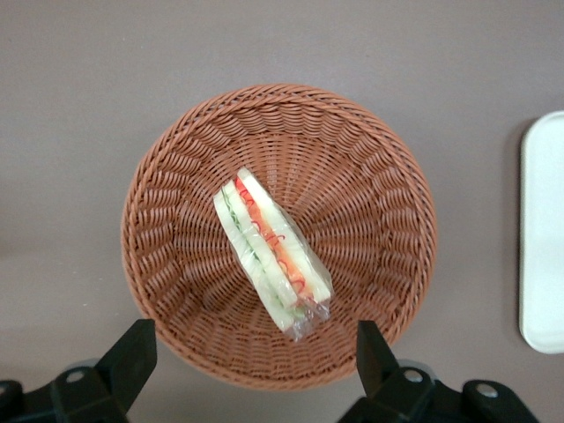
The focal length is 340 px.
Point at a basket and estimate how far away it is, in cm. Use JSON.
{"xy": [361, 233], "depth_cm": 35.7}
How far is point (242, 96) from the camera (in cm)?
29.2
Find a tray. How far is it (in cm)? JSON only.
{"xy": [542, 231], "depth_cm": 37.0}
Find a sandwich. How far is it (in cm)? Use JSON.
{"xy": [271, 252], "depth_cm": 27.2}
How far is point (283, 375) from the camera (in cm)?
34.5
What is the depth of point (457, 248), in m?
0.37
